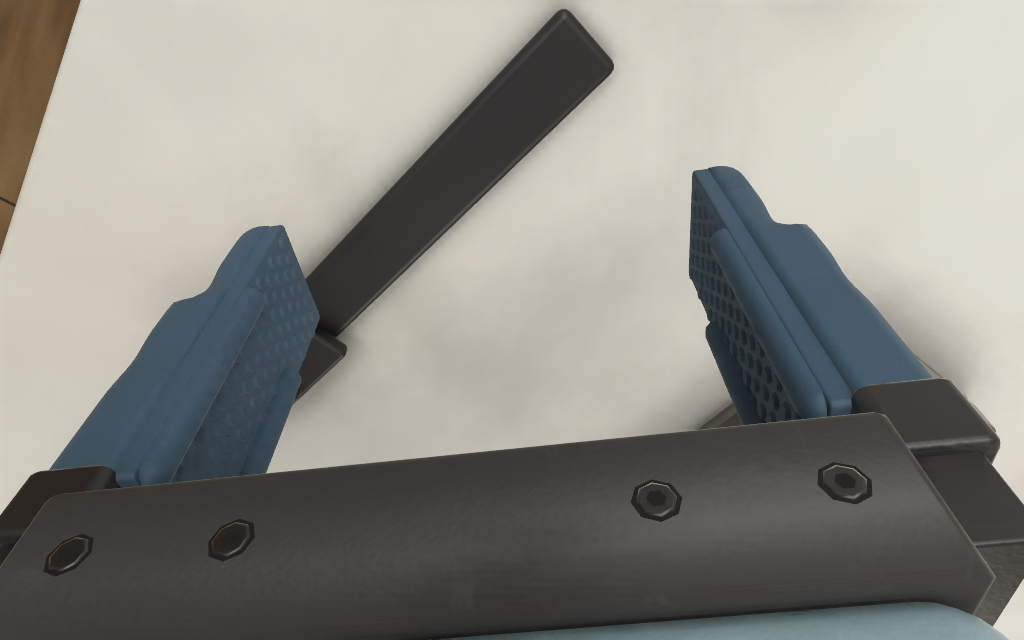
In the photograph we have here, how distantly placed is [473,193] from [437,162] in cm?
1.4

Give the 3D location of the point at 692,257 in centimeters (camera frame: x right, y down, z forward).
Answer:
(4.3, -1.5, 14.8)

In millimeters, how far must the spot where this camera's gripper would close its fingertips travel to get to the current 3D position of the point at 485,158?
35

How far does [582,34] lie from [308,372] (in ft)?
0.444

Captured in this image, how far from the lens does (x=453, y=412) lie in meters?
0.240

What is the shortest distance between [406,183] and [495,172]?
2.6cm

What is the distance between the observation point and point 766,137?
0.177 meters

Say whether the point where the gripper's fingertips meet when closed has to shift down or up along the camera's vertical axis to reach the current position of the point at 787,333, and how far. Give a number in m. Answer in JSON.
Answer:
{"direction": "down", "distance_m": 0.019}

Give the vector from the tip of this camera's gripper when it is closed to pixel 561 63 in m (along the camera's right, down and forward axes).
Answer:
(0.018, -0.048, 0.007)

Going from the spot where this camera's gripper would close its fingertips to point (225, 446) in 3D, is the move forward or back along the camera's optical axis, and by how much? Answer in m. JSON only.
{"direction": "back", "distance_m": 0.041}

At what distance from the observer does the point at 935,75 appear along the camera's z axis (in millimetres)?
167

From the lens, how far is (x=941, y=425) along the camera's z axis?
0.073 m

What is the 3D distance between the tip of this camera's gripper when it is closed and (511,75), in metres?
0.047

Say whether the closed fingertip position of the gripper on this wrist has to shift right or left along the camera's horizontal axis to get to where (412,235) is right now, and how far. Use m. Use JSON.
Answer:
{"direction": "left", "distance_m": 0.025}

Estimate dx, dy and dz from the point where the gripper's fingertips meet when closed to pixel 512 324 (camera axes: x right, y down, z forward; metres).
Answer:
(0.005, 0.019, 0.063)

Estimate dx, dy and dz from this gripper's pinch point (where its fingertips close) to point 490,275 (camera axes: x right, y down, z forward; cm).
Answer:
(-0.2, 0.3, 5.1)

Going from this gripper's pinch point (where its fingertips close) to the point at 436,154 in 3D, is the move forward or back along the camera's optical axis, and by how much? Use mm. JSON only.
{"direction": "forward", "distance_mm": 21}

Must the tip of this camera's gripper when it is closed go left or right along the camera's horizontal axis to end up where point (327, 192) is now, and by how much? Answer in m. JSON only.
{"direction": "left", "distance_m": 0.050}

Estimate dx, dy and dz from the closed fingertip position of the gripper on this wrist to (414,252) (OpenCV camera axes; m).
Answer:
(-0.025, -0.003, 0.039)

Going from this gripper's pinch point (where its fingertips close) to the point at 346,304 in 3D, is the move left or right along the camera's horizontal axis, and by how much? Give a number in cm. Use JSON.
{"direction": "left", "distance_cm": 4.9}
